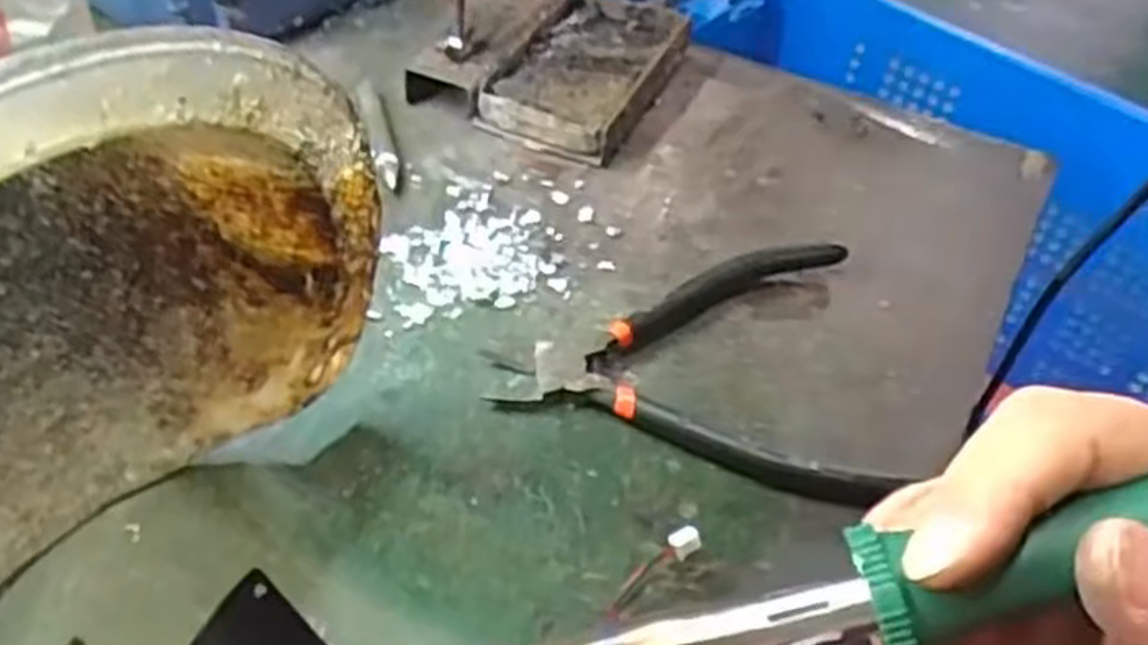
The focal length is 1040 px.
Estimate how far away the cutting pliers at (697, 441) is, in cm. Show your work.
Edges: (492, 364), (903, 483)
True size across the line of sight ≈ 15.5 cm
Apparent size = √((903 - 492)² + (483 - 364)²) = 428 px
Depth = focal length · true size / apparent size = 1040 · 15.5 / 428 = 37.7 cm
